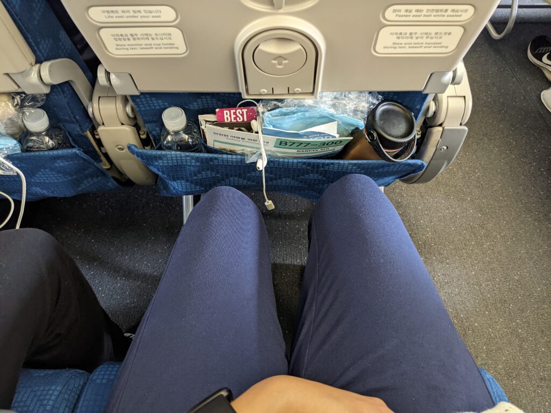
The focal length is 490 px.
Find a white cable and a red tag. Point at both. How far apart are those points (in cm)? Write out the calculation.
White cable: pixel (262, 163), depth: about 70.4 cm
Red tag: pixel (236, 114), depth: about 67.8 cm
Gap across the image: about 7.4 cm
Depth gap = 70.4 - 67.8 = 2.6 cm
Total distance = sqrt(gap across the image^2 + depth gap^2) = sqrt(7.4^2 + 2.6^2) = 7.8 cm
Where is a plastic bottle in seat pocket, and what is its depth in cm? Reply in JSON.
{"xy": [41, 133], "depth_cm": 73.5}
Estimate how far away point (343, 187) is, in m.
0.723
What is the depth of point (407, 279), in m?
0.642
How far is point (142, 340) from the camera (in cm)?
60.3
